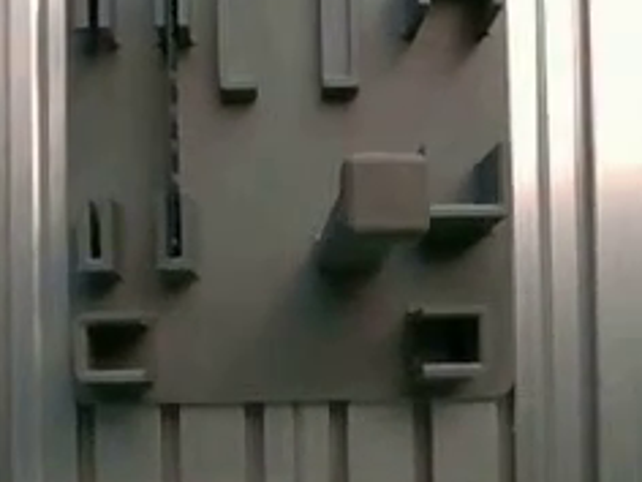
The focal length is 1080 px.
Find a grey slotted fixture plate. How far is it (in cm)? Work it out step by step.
Pixel: (325, 107)
Opposite edges: (68, 176), (506, 165)
Span in the image = sqrt((506 - 68)**2 + (176 - 165)**2) = 438 px
Actual span ~ 20.1 cm
Depth = focal length * actual span / span in the image = 1080 * 20.1 / 438 = 49.6 cm
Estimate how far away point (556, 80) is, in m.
0.513
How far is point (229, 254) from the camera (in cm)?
50.2
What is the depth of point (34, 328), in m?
0.509
